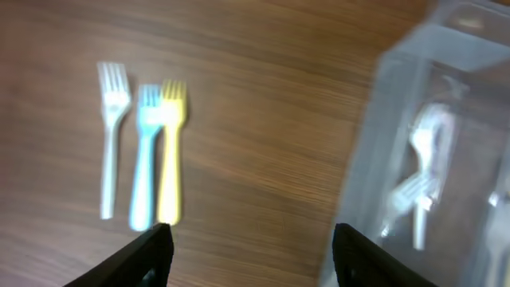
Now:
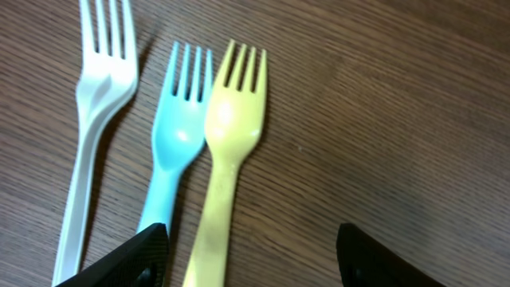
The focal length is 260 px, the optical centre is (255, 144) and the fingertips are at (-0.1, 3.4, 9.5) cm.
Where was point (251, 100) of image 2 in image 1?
[180, 102]
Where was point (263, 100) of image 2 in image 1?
[185, 102]
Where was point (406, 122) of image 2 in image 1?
[249, 103]
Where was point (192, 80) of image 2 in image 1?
[154, 98]
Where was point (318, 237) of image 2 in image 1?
[221, 159]
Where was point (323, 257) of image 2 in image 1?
[226, 169]
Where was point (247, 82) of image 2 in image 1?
[177, 95]
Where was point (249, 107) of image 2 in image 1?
[179, 105]
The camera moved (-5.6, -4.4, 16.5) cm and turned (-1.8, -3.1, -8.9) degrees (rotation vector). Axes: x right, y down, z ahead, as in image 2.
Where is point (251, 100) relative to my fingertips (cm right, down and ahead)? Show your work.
Match in image 1: (180, 102)
Lens distortion: small
Without the rotation = (180, 102) rotated by (1.8, 3.1, 8.9) degrees = (202, 84)
Parallax in x = 202 - 251 = -49 px
Pixels from centre = 202 - 255 = -53 px
Depth = (focal length × move right - pixels from centre × move ahead) / parallax = (260 × (-5.6) - (-53) × 16.5) / (-49) = (-1456 - (-874.5)) / (-49) = -581.5 / (-49) = 11.9 cm
Right of the camera = (x - centre x) × depth / focal length = (251 - 255) × 11.9 / 260 = -0.2 cm
Down from the camera = (y - centre y) × depth / focal length = (100 - 144) × 11.9 / 260 = -2.0 cm
From the fingertips = (right, down, depth) - fingertips = (-0.2, -2.0, 11.9) - (-0.1, 3.4, 9.5) = (-0.1, -5.4, 2.4) cm
Between the fingers? no
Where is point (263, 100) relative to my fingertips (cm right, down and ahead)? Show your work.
Match in image 1: (185, 102)
Lens distortion: small
Without the rotation = (185, 102) rotated by (1.8, 3.1, 8.9) degrees = (207, 85)
Parallax in x = 207 - 263 = -56 px
Pixels from centre = 207 - 255 = -48 px
Depth = (focal length × move right - pixels from centre × move ahead) / parallax = (260 × (-5.6) - (-48) × 16.5) / (-56) = (-1456 - (-792)) / (-56) = -664 / (-56) = 11.9 cm
Right of the camera = (x - centre x) × depth / focal length = (263 - 255) × 11.9 / 260 = 0.4 cm
Down from the camera = (y - centre y) × depth / focal length = (100 - 144) × 11.9 / 260 = -2.0 cm
From the fingertips = (right, down, depth) - fingertips = (0.4, -2.0, 11.9) - (-0.1, 3.4, 9.5) = (0.5, -5.4, 2.4) cm
Between the fingers? no
